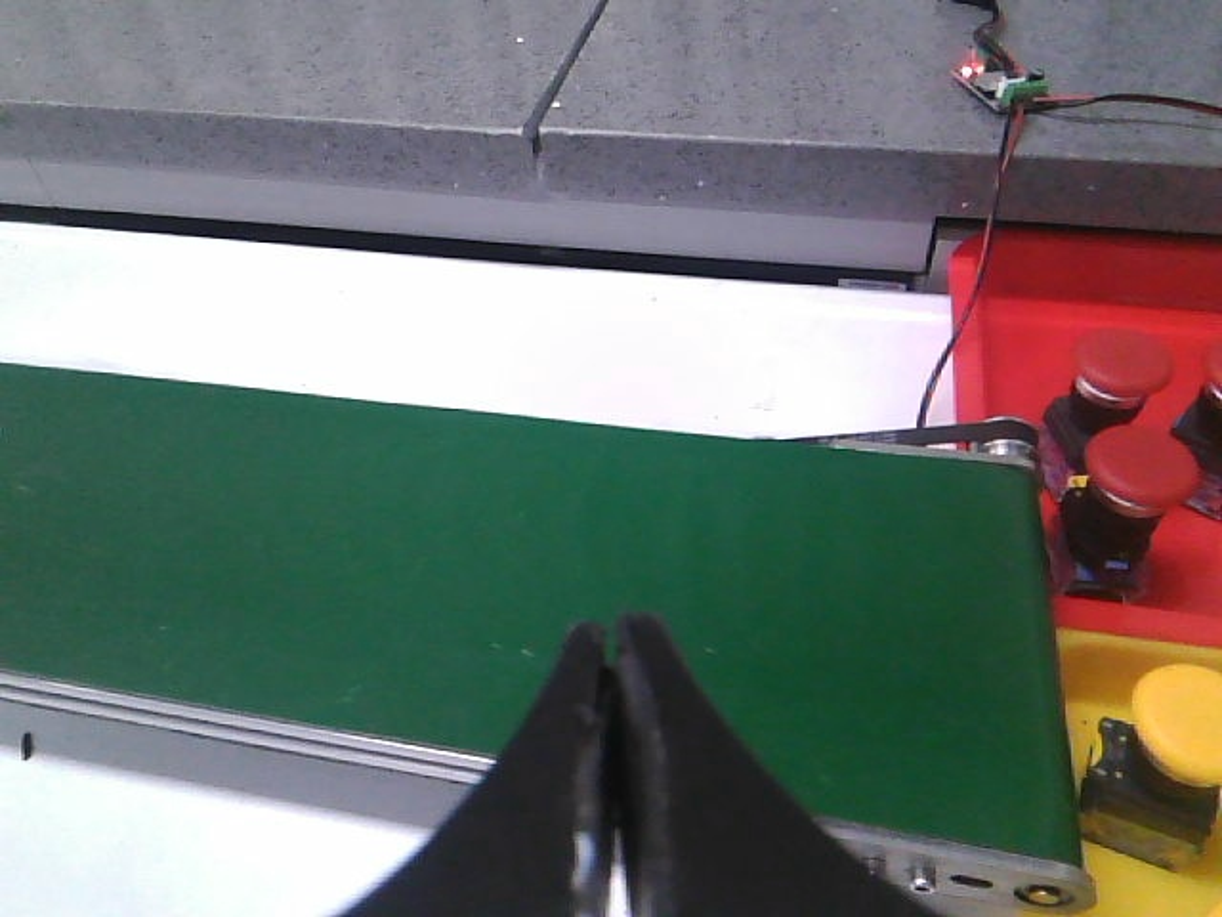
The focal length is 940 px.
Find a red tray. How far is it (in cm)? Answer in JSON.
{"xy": [1127, 287], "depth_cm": 50.7}
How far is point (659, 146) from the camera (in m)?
0.501
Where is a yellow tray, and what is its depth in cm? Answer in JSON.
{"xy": [1108, 667], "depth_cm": 35.5}
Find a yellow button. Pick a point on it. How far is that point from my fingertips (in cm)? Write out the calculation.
Where the fingertips would meet: at (629, 694), depth: about 11.7 cm
Yellow button: at (1169, 746), depth: about 27.6 cm
Ahead = object depth - fingertip depth = 27.6 - 11.7 = 15.9 cm
Right of the fingertips: about 16.1 cm
Down from the fingertips: about 5.8 cm
Distance = sqrt(ahead^2 + right^2 + down^2) = sqrt(15.9^2 + 16.1^2 + 5.8^2) = 23.4 cm
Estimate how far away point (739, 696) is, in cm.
30.6
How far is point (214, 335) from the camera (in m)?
0.569
